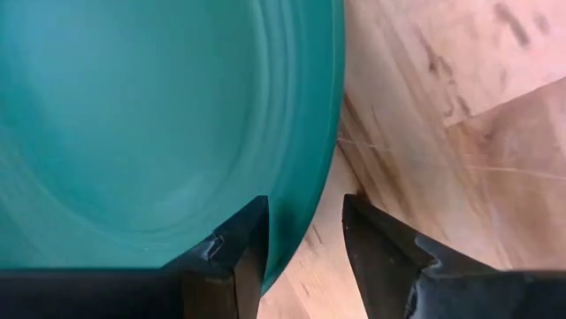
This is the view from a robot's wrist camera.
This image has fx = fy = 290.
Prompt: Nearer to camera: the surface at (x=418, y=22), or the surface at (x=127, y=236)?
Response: the surface at (x=418, y=22)

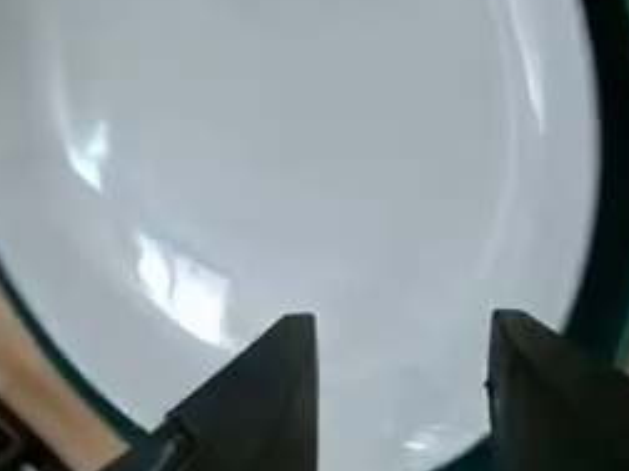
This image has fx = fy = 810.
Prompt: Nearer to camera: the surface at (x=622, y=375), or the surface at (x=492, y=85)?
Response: the surface at (x=622, y=375)

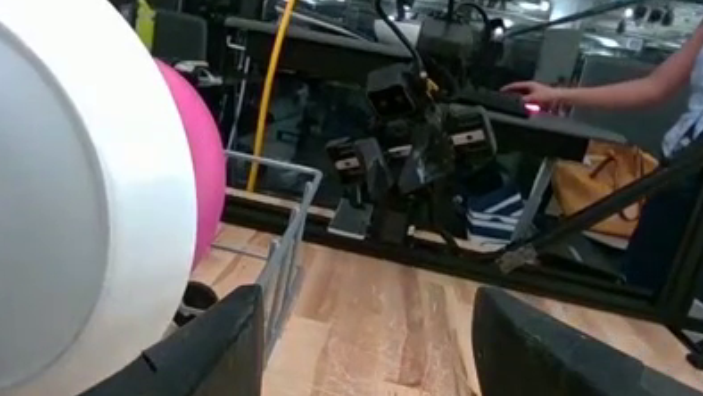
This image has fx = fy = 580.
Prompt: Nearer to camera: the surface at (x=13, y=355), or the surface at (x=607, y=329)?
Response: the surface at (x=13, y=355)

